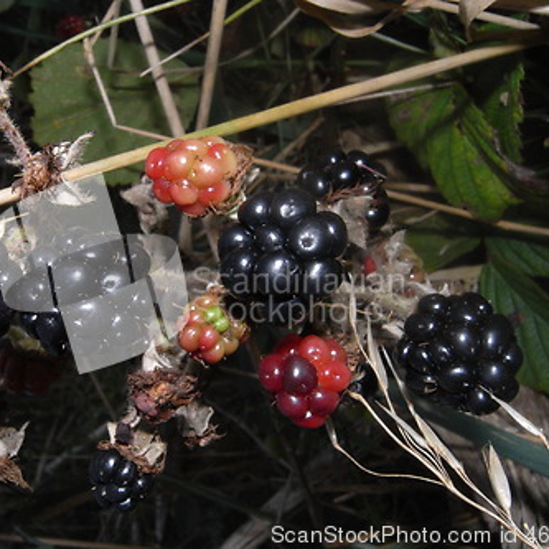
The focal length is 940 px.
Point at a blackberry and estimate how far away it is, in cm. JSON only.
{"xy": [83, 292], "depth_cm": 13.9}
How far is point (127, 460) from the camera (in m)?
0.16
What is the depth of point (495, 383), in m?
0.15
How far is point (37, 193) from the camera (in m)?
0.14
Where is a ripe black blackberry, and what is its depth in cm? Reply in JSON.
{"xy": [282, 254], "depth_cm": 13.7}
